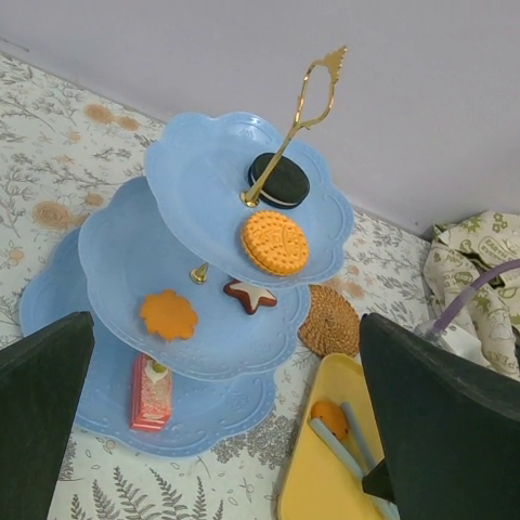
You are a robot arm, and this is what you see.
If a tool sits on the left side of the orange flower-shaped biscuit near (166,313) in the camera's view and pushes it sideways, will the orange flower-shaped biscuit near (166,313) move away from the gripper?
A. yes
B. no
B
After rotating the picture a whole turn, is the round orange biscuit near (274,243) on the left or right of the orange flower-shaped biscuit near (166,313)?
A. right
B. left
A
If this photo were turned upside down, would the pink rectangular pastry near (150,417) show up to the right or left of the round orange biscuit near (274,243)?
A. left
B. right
B
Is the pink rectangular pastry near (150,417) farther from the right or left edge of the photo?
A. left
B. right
B
